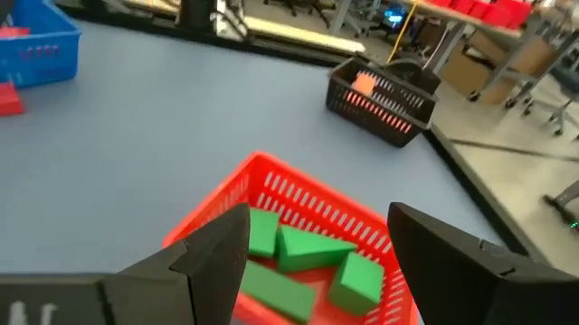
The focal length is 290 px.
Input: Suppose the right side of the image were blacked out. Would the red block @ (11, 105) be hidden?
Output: no
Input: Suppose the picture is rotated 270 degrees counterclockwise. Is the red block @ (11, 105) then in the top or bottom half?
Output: top
